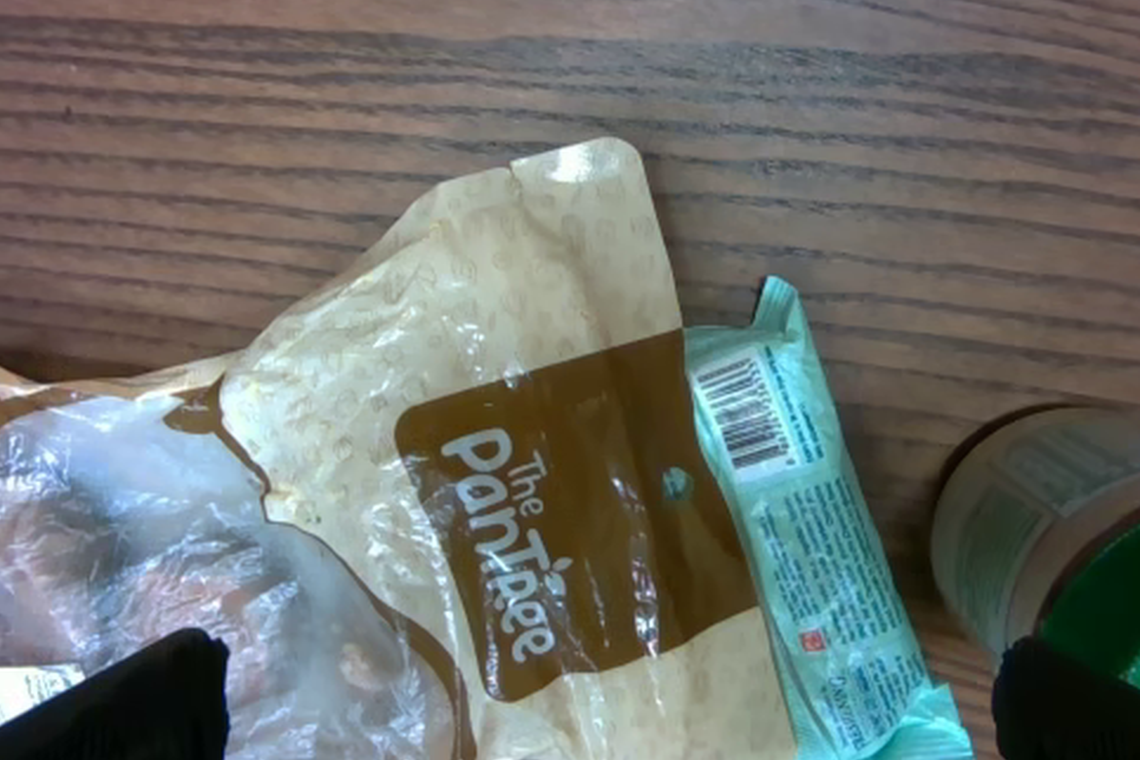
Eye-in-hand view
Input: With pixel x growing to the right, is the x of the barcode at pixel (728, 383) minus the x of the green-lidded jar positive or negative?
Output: negative
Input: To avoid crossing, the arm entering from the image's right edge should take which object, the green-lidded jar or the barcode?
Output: the green-lidded jar
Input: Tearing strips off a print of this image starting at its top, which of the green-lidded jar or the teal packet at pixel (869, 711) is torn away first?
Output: the green-lidded jar
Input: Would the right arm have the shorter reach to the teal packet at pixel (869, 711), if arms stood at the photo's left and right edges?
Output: yes
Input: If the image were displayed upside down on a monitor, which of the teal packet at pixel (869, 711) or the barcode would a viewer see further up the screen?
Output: the teal packet
